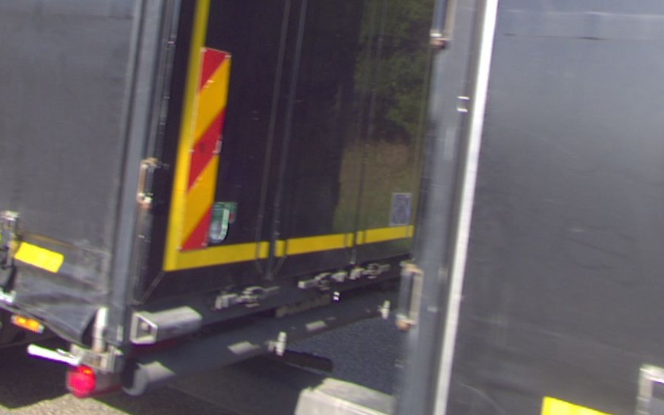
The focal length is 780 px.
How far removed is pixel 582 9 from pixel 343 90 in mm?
1313

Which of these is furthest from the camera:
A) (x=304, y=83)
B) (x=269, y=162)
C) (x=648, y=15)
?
(x=304, y=83)

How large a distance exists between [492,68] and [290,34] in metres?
0.95

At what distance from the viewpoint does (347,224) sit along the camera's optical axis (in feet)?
9.60

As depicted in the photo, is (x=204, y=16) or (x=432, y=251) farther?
(x=432, y=251)

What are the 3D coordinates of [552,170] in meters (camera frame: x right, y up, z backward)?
(0.42, 0.07, -1.53)

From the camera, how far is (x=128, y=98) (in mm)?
2074

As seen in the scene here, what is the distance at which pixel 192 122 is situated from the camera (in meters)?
2.10

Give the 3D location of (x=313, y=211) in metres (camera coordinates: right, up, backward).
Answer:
(-0.06, -0.01, -2.61)

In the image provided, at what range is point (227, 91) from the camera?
2259 mm

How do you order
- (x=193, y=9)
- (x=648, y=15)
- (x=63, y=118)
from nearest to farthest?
1. (x=648, y=15)
2. (x=193, y=9)
3. (x=63, y=118)

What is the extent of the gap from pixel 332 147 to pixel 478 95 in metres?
1.16

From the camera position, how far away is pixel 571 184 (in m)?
1.52

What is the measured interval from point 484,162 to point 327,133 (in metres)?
0.97

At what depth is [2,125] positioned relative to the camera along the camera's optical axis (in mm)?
2293

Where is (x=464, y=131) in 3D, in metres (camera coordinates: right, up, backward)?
(0.28, 0.16, -1.65)

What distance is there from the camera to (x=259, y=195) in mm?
2292

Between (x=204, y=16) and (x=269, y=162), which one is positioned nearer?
(x=204, y=16)

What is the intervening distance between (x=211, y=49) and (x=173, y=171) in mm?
355

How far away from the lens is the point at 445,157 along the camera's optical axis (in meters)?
1.64

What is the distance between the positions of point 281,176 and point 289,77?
29cm

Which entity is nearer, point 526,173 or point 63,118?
point 526,173

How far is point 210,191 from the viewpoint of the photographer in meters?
2.33
